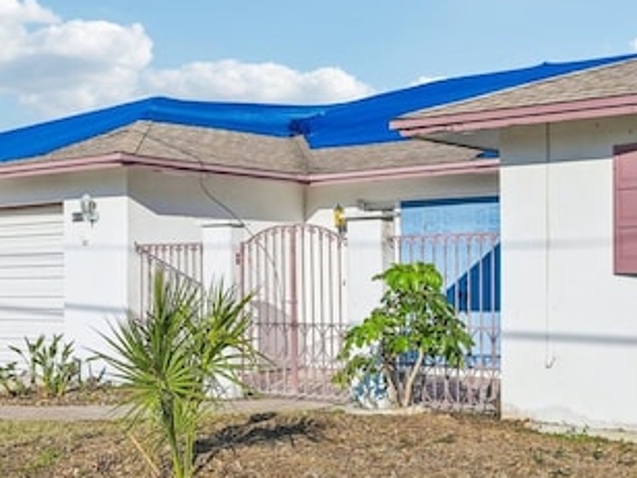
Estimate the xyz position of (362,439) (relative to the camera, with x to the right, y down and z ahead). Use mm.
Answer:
(349, 1566, 8273)

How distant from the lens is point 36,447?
877 cm

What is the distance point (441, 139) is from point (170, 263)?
4.30m

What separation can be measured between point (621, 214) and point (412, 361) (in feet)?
8.52

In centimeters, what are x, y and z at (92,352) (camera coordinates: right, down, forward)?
(-289, 145, 1370)

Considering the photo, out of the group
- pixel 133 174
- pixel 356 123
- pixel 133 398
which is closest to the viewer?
pixel 133 398

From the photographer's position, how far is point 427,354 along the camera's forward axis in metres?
9.90

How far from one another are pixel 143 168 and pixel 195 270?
1541 millimetres

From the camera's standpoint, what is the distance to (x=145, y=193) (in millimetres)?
13807

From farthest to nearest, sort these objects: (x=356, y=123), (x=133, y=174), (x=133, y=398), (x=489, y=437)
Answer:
(x=356, y=123), (x=133, y=174), (x=489, y=437), (x=133, y=398)

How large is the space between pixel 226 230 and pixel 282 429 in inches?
158

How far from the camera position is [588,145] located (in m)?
9.41

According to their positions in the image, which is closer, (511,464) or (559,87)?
(511,464)

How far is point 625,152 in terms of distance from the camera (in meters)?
9.09

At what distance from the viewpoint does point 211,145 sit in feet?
50.1

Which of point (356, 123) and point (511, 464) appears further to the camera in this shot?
point (356, 123)

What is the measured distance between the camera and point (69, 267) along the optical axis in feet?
46.9

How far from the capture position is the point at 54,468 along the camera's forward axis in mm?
7712

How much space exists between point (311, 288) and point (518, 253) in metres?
4.53

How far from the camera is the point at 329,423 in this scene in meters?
9.07

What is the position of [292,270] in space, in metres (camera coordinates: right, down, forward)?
(-0.32, 0.39, 13.25)

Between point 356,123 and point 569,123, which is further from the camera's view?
point 356,123

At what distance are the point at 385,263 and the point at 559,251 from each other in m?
1.95
